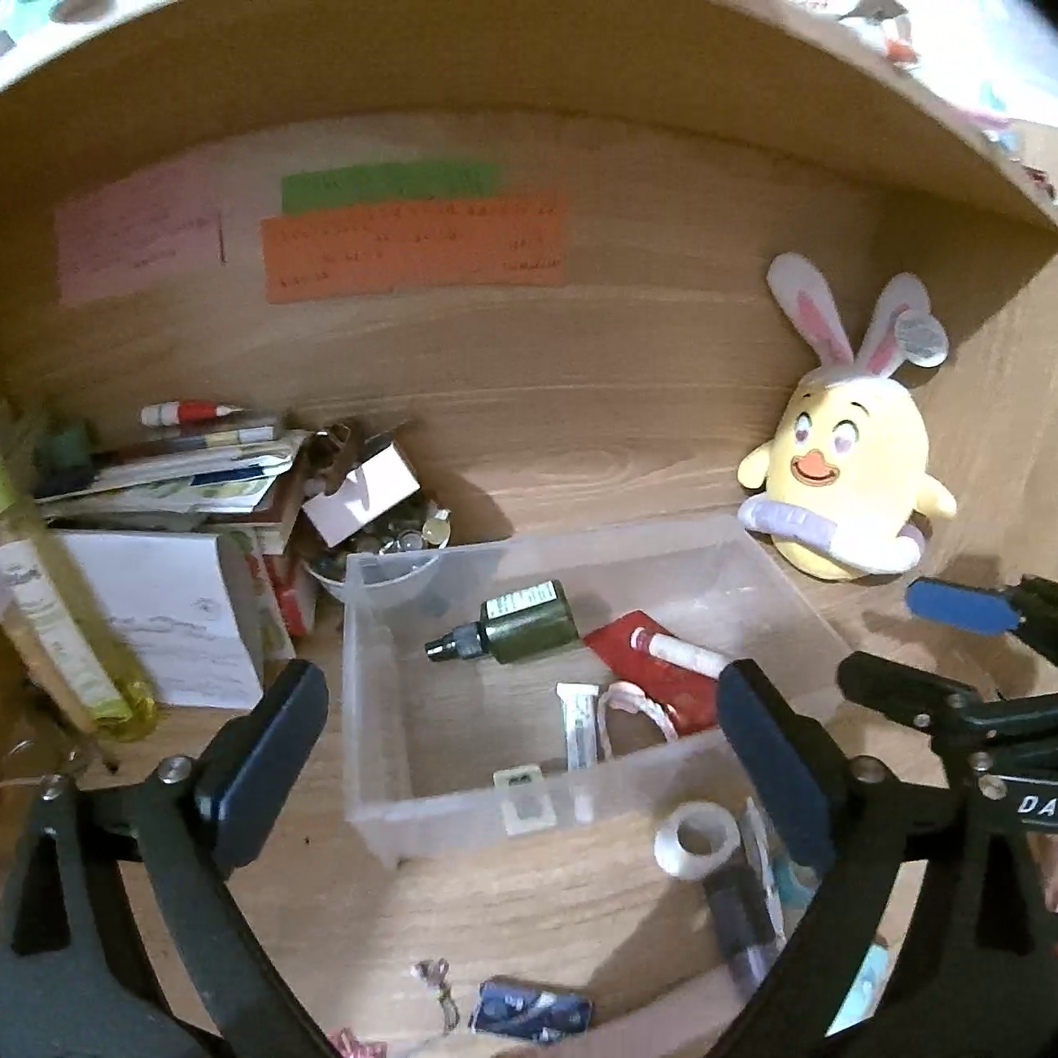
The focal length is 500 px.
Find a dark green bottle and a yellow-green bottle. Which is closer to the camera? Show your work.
Dark green bottle: at (524, 622), depth ≈ 29.4 cm
Yellow-green bottle: at (108, 681), depth ≈ 21.3 cm
Compare the depths: 21.3 < 29.4
Closer: yellow-green bottle
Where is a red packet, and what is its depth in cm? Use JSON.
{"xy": [683, 692], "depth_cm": 28.3}
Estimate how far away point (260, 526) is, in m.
0.262
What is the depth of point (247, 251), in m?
0.260
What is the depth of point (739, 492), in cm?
46.8
